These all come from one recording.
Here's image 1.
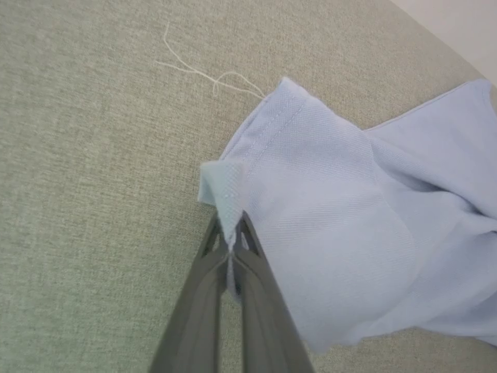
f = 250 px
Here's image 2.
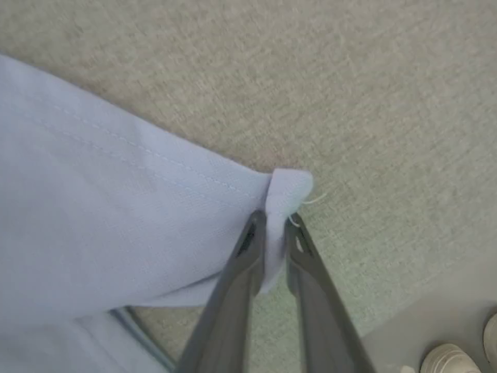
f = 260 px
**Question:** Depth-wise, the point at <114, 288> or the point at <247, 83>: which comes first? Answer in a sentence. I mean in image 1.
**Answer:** From the camera's viewpoint, the closer of the point at <114, 288> and the point at <247, 83> is the point at <114, 288>.

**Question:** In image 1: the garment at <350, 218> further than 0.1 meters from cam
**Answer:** yes

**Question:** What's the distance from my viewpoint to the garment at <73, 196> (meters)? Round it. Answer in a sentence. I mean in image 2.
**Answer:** The distance between the lens and the garment at <73, 196> is 0.10 meters.

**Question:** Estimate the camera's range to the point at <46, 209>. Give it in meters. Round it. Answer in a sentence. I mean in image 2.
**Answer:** Along the camera's viewing axis, the point at <46, 209> is 0.10 meters out.

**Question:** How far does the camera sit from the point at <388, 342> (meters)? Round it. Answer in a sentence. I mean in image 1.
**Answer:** The estimated depth of the point at <388, 342> from the camera is 0.18 meters.

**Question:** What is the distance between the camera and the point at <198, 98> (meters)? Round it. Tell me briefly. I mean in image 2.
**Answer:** The depth of the point at <198, 98> is 0.10 meters.

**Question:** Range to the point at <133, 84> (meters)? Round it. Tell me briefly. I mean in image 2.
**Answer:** The point at <133, 84> sits 0.11 meters from the camera.

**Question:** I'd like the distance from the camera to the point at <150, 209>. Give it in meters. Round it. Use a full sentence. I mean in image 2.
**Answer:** The distance between the camera and the point at <150, 209> comes out to 0.10 meters.

